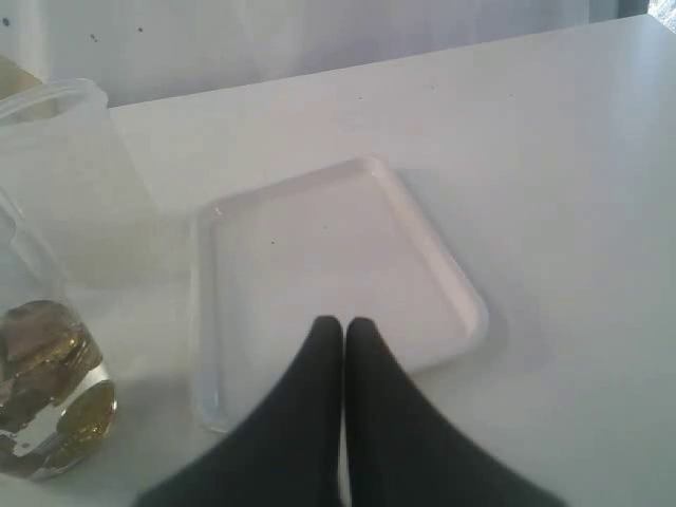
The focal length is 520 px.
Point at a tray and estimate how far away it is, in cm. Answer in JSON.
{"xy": [316, 243], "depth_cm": 42.7}
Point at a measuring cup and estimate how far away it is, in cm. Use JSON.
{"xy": [48, 397], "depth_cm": 29.1}
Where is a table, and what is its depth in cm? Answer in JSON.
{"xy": [559, 158], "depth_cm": 46.1}
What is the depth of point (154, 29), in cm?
63.4
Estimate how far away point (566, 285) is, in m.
0.352
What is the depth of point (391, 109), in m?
0.579
